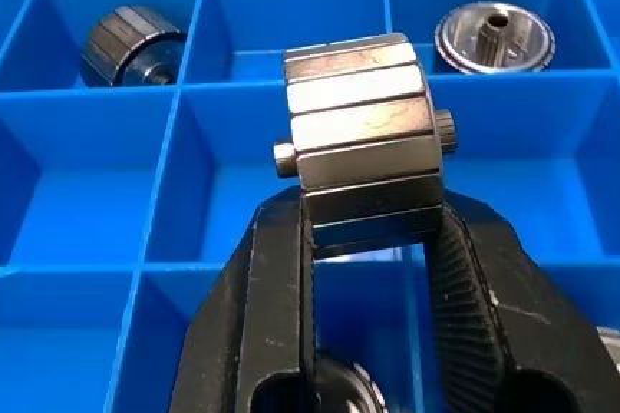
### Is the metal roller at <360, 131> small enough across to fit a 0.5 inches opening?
no

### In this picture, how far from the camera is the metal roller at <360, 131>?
about 3.4 inches

